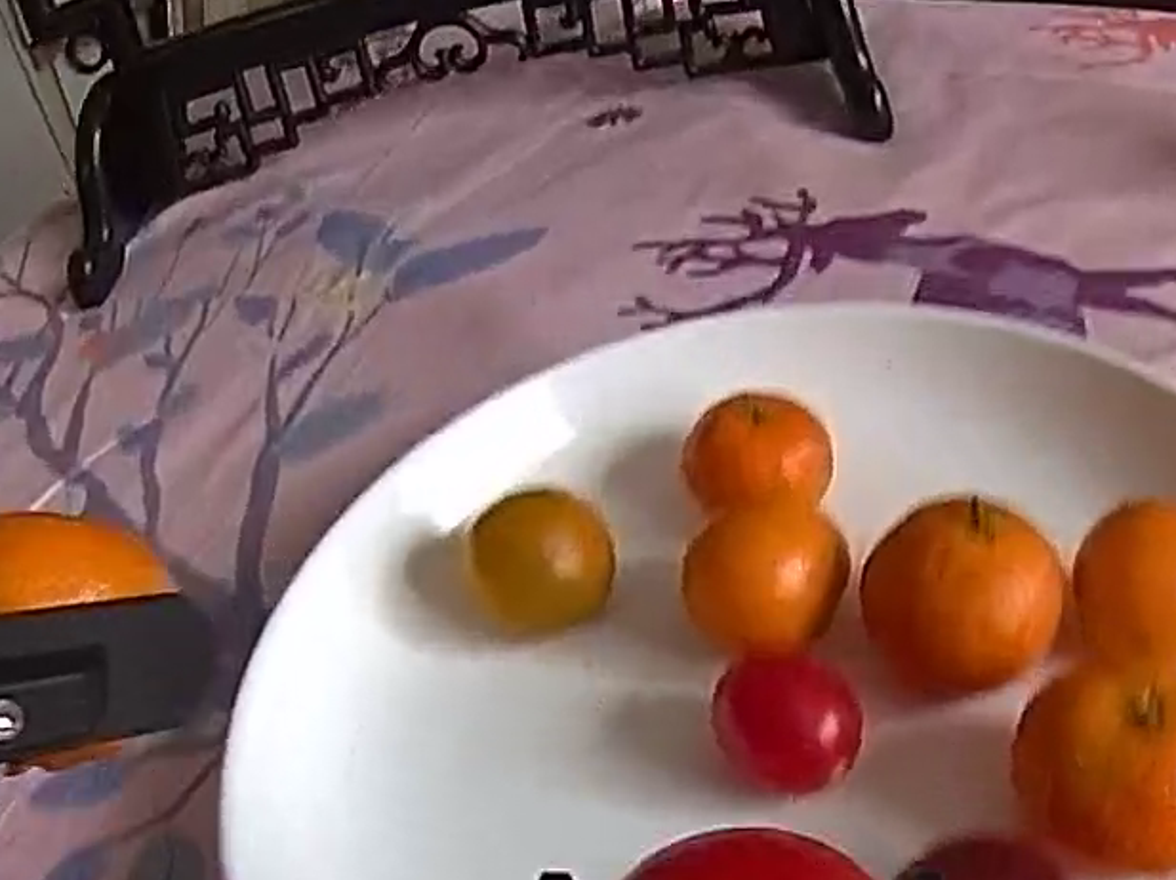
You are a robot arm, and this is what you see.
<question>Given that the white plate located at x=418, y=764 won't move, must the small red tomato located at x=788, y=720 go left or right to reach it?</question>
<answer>Left.</answer>
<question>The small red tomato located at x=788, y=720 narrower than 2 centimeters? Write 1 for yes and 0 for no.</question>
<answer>0</answer>
